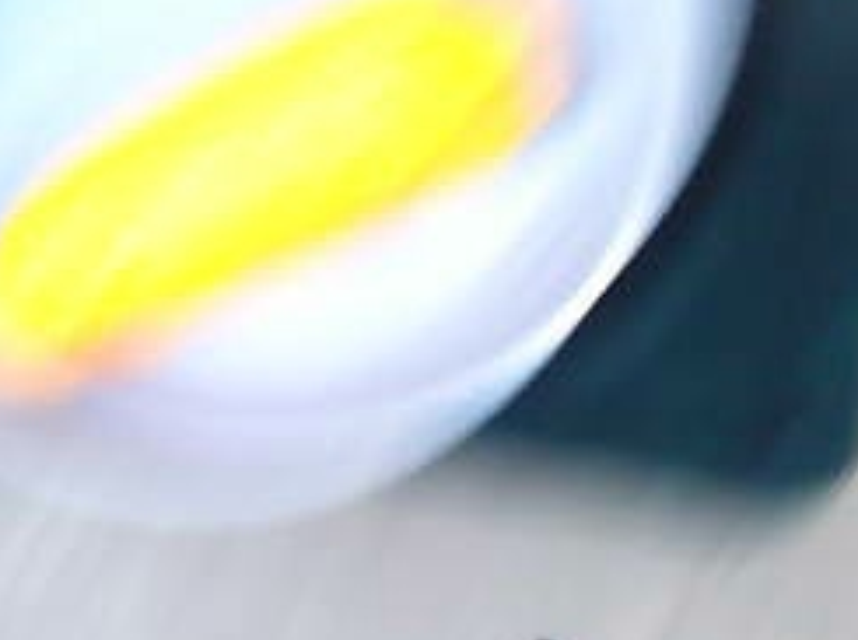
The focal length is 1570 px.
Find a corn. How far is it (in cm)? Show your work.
Pixel: (257, 162)
Edge pixels: (187, 86), (290, 274)
Size in the image = √((290 − 187)² + (274 − 86)²) = 214 px
True size ≈ 4.0 cm
Depth = focal length × true size / size in the image = 1570 × 4.0 / 214 = 29.3 cm
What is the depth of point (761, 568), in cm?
28.6
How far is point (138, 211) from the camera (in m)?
0.297
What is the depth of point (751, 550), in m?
0.287
